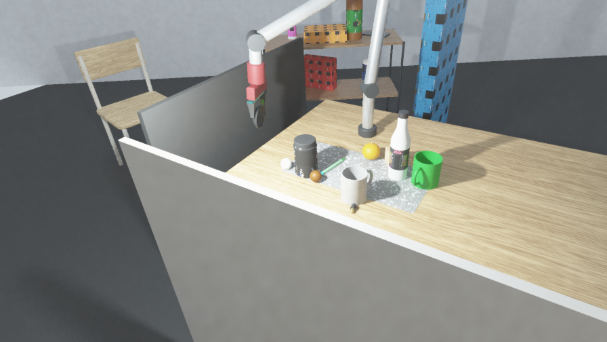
point (x=338, y=258) or the mug located at (x=355, y=187) in front = point (x=338, y=258)
estimated 3D distance, the bowl located at (x=260, y=117) to the bottle located at (x=400, y=148) = 530 millimeters
nearer item, the bowl located at (x=260, y=117) vs the bottle located at (x=400, y=148) = the bottle
the jar located at (x=305, y=155) depth (from camera) = 1207 millimeters
the mug located at (x=355, y=187) to the jar located at (x=305, y=155) dist = 210 millimeters
